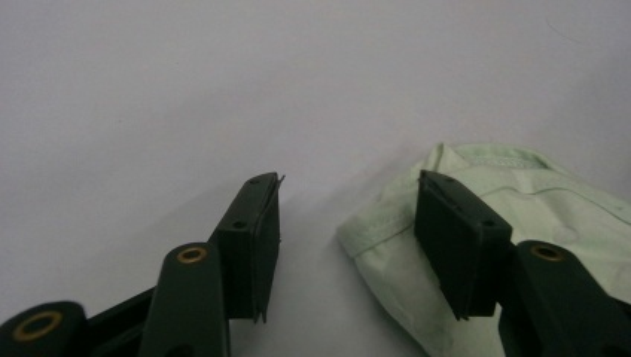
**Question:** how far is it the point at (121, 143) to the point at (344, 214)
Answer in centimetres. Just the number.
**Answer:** 8.8

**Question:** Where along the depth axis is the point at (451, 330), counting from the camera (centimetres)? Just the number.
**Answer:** 7.9

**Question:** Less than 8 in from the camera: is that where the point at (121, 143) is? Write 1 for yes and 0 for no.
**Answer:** 1

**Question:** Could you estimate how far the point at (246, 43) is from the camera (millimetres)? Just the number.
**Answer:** 159

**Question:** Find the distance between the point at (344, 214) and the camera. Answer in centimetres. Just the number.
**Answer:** 12.0

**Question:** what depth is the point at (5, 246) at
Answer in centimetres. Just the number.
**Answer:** 9.7

